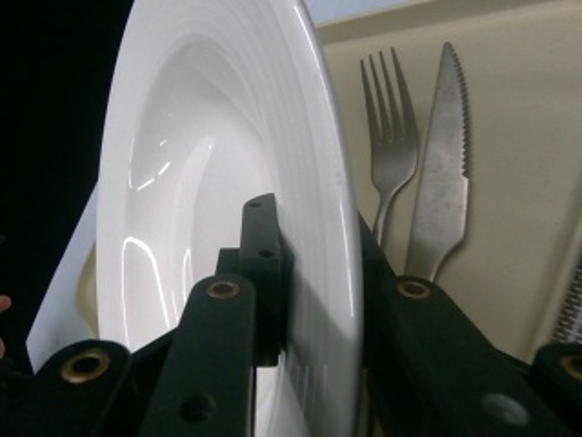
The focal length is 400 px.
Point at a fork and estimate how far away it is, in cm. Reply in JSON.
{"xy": [391, 128], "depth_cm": 18.6}
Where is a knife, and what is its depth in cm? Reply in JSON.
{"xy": [442, 182], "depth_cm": 15.9}
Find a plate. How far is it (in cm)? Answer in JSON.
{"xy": [224, 135], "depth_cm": 16.5}
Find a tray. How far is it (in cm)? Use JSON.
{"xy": [553, 55], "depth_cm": 14.3}
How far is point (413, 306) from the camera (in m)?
0.069
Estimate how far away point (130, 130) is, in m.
0.194
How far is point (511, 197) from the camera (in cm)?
13.8
